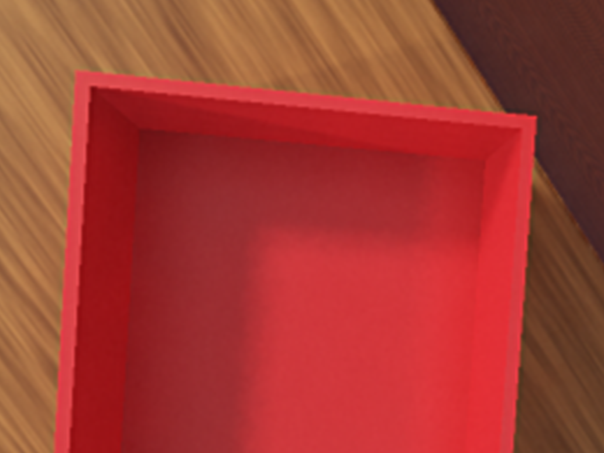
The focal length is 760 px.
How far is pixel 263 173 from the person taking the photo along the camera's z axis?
0.280 meters

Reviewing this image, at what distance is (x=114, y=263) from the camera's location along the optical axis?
25.9 centimetres

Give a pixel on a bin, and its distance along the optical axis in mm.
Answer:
[291,347], 274 mm

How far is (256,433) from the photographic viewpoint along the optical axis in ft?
0.893

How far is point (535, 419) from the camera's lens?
27.2 centimetres

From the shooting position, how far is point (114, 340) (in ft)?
0.859

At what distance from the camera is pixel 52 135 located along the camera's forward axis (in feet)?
0.946
